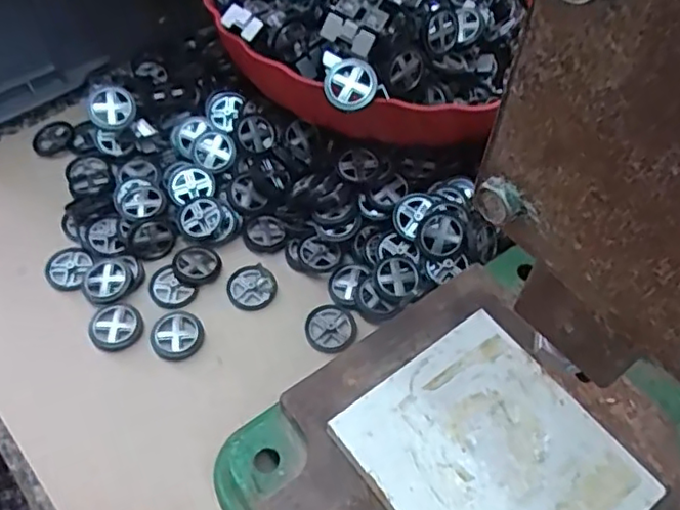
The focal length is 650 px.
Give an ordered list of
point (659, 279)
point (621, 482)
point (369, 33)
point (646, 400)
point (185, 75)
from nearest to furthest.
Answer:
1. point (659, 279)
2. point (621, 482)
3. point (646, 400)
4. point (369, 33)
5. point (185, 75)

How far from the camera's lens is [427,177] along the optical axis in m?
0.387

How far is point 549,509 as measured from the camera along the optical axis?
25.8 centimetres

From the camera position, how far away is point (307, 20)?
0.358 metres

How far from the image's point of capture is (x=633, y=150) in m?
0.113

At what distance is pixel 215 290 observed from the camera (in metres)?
0.367

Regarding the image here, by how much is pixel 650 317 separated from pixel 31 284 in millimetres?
336

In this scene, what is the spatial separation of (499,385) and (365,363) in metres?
0.062

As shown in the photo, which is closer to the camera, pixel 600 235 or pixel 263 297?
pixel 600 235

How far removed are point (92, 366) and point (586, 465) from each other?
24.5cm

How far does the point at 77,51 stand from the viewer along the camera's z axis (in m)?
0.452

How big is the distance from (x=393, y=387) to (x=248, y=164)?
0.181 metres

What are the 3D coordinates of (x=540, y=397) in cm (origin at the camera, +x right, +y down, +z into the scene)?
(8.8, 6.3, 28.5)

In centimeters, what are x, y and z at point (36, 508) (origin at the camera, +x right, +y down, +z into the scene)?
(-14.2, 11.9, 30.3)

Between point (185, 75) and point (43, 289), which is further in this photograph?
point (185, 75)

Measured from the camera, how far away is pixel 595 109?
4.50 inches

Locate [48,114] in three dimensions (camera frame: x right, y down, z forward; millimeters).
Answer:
(-198, -96, 440)

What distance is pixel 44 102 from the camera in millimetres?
438

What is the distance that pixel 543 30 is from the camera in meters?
0.114

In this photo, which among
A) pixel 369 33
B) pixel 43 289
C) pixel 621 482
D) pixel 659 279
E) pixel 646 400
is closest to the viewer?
pixel 659 279

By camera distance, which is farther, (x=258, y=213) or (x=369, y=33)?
(x=258, y=213)

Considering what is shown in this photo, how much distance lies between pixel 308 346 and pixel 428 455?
10.5 centimetres

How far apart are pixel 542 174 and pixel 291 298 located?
0.247 meters
